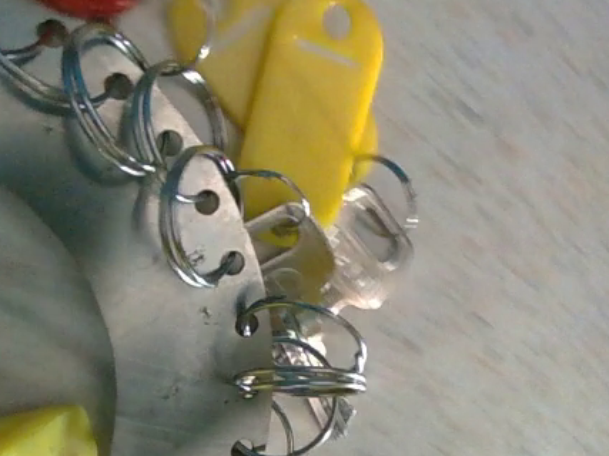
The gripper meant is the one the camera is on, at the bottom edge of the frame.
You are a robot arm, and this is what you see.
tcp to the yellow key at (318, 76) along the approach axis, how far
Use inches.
1.5 inches

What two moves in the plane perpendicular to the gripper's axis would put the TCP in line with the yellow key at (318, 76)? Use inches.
0.3 inches left / 2.0 inches up

